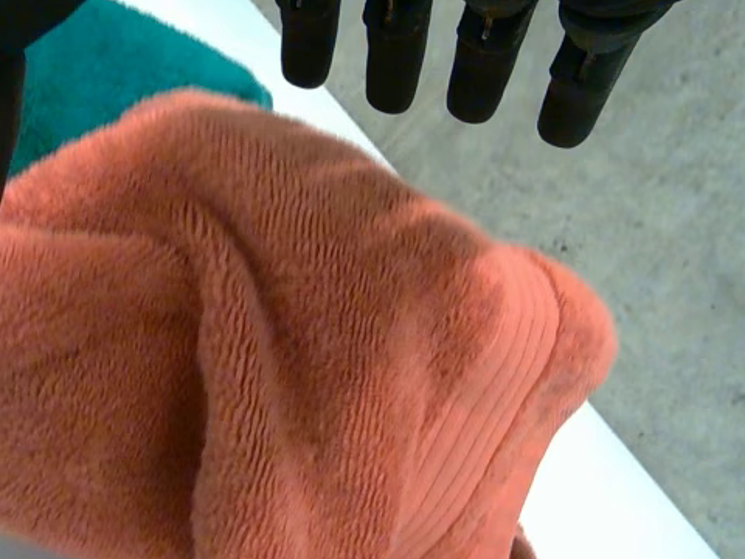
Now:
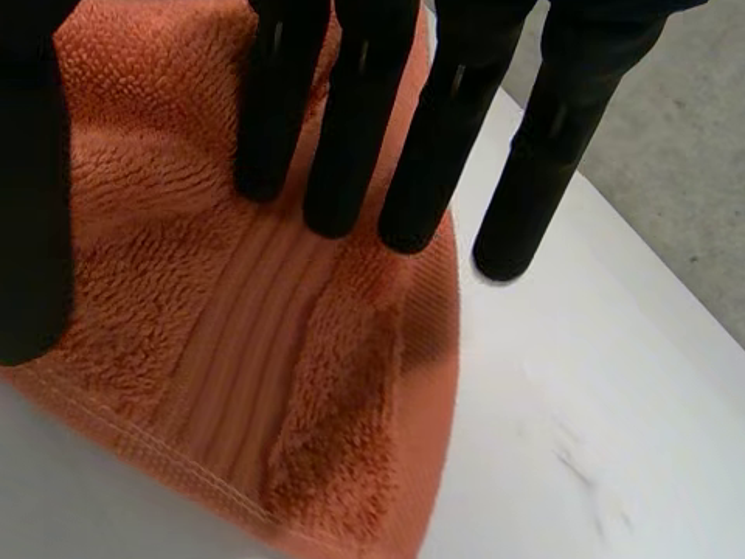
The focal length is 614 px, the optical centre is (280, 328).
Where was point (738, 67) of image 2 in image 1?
[673, 289]
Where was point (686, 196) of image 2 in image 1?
[634, 384]
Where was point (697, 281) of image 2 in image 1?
[644, 455]
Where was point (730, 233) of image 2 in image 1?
[670, 419]
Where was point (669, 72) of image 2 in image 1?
[619, 283]
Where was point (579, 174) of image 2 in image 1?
hidden
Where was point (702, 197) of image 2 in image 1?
[647, 387]
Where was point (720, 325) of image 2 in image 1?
[663, 494]
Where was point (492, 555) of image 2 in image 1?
out of view
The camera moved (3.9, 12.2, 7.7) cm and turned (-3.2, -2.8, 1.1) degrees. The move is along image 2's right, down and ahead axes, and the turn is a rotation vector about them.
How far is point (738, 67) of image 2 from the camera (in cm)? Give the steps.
Same point in image 1: (673, 289)
Lens distortion: small
Corrected for the turn = (673, 289) rotated by (3.2, 2.8, -1.1) degrees = (718, 244)
Parallax in y = 244 - 67 = 177 px
Pixels from centre = 244 - 328 = -84 px
Depth = (focal length · move down - pixels from centre · move ahead) / parallax = (614 · 12.2 - (-84) · 7.7) / 177 = (7490.8 - (-646.8)) / 177 = 8137.6 / 177 = 46.0 cm
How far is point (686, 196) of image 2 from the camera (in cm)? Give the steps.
Same point in image 1: (634, 384)
Lens distortion: small
Corrected for the turn = (634, 384) rotated by (3.2, 2.8, -1.1) degrees = (675, 343)
Parallax in y = 343 - 196 = 147 px
Pixels from centre = 343 - 328 = 15 px
Depth = (focal length · move down - pixels from centre · move ahead) / parallax = (614 · 12.2 - 15 · 7.7) / 147 = (7490.8 - 115.5) / 147 = 7375.3 / 147 = 50.2 cm
